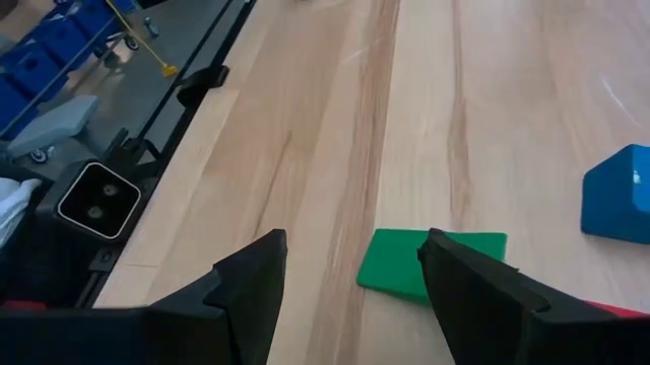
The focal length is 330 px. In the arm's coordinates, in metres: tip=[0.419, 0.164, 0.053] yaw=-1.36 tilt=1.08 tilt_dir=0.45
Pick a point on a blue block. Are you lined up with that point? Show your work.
Blue block: at (618, 193)
Spot straight below the gripper: (394, 287)
Error right in the image ≈ 0.089 m
Error up in the image ≈ 0.019 m
Image right, in the arm's axes = (cos(yaw), sin(yaw)) = (cos(-1.36), sin(-1.36)) = (0.209, -0.978)
Image up, in the arm's axes = (-sin(yaw), cos(yaw)) = (0.978, 0.209)
Move = error right · image right + error up · image up = 0.089 · (0.209, -0.978) + 0.019 · (0.978, 0.209) = (0.037, -0.083) m
Goal = tip + move = (0.419, 0.164) + (0.037, -0.083) = (0.456, 0.081) m
Length of the move = √(0.037² + (-0.083)²) = 0.091 m
Lined up (within 0.02 m)? 0.091 ≥ 0.02, so no
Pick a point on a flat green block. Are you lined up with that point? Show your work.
Flat green block: at (396, 261)
Spot straight below the gripper: (394, 287)
Error right in the image ≈ 0.003 m
Error up in the image ≈ 0.012 m
Image right, in the arm's axes = (cos(yaw), sin(yaw)) = (cos(-1.36), sin(-1.36)) = (0.209, -0.978)
Image up, in the arm's axes = (-sin(yaw), cos(yaw)) = (0.978, 0.209)
Move = error right · image right + error up · image up = 0.003 · (0.209, -0.978) + 0.012 · (0.978, 0.209) = (0.012, 0.000) m
Goal = tip + move = (0.419, 0.164) + (0.012, 0.000) = (0.431, 0.164) m
Length of the move = √(0.012² + 0.000²) = 0.012 m
Lined up (within 0.02 m)? 0.012 < 0.02, so yes
